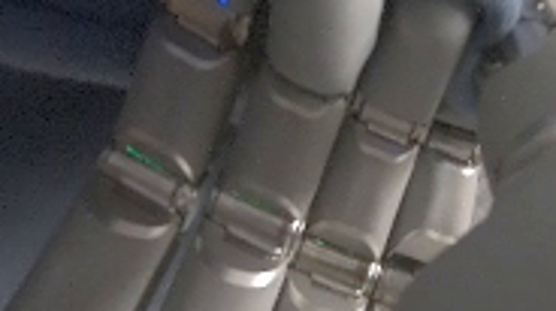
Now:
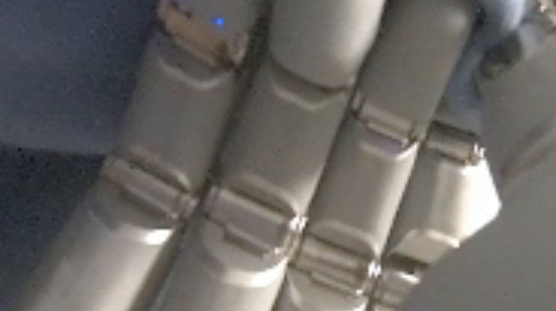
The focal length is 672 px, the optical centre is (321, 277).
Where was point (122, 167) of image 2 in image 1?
moved
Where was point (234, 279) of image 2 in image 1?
moved
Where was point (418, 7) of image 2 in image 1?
moved
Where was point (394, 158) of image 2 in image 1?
moved
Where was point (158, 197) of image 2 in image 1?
moved
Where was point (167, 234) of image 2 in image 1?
moved
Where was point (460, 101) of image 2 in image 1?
moved
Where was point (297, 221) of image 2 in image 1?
moved
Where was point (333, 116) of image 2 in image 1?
moved
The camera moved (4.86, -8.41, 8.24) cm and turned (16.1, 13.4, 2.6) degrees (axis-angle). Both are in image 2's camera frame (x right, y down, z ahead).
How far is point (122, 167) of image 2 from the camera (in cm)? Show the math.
Match in image 1: it moved, so can't triangulate
Depth by eye ≈ 10.2 cm
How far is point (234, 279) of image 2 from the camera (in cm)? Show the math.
Match in image 1: it moved, so can't triangulate
Depth by eye ≈ 10.3 cm
